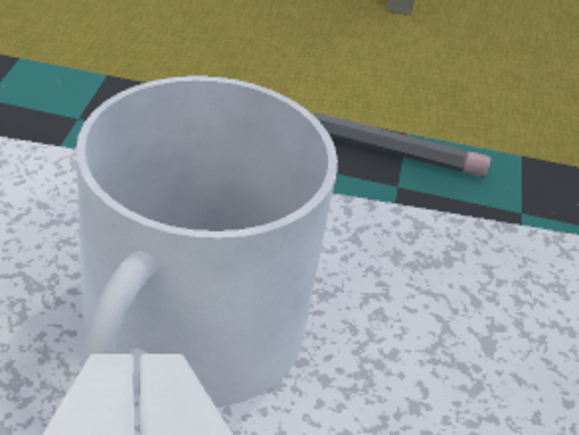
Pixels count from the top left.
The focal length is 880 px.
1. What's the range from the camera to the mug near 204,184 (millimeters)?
379 millimeters
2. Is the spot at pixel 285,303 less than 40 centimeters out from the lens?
yes
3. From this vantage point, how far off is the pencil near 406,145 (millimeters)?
462 millimeters
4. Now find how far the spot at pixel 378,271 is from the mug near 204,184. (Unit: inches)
3.4 inches
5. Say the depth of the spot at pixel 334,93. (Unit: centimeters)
184.0 centimeters
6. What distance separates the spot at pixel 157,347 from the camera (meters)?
0.316 meters
